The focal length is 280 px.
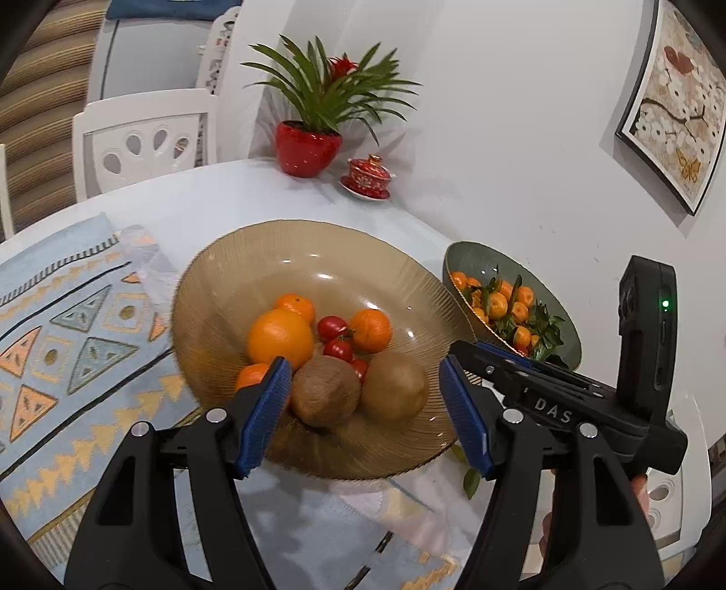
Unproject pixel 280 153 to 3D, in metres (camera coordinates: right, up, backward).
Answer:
(-0.182, 0.305, -0.549)

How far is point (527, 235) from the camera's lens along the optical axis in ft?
1.71

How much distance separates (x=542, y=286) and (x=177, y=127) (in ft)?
2.75

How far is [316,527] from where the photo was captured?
14.0cm

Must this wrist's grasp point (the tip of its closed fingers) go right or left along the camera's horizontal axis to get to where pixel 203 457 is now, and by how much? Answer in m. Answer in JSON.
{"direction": "left", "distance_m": 0.041}

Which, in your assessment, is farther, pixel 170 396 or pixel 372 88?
pixel 372 88

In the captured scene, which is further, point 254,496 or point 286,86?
point 286,86

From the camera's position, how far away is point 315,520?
144mm

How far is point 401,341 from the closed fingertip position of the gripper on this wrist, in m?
0.18

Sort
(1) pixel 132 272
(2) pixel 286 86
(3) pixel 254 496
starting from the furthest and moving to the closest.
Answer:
(2) pixel 286 86, (1) pixel 132 272, (3) pixel 254 496

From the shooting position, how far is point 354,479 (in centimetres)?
12.9

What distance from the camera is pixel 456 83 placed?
1.492 ft

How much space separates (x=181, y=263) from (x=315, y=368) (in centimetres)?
21.9

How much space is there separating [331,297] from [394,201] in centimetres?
42.5

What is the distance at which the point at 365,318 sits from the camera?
0.27 meters

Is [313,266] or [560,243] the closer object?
[313,266]

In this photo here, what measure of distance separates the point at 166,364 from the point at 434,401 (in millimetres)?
235

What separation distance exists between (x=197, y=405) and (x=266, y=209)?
0.35 m

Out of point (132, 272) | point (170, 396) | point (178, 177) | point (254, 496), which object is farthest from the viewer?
point (178, 177)

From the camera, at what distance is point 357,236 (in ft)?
1.08

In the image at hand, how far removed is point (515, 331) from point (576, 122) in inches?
17.58

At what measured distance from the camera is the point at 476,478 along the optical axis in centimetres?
21.2

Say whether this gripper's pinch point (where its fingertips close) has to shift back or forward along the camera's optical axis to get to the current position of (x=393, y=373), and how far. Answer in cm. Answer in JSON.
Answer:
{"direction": "forward", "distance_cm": 8.1}

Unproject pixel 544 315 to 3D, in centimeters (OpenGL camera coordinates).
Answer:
(28.0, -3.8, -36.5)

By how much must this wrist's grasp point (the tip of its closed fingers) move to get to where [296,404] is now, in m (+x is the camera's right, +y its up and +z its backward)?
(-0.048, -0.048, -0.058)

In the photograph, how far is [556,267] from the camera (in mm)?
509

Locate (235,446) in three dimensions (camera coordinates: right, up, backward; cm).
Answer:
(-3.6, -4.4, -6.4)
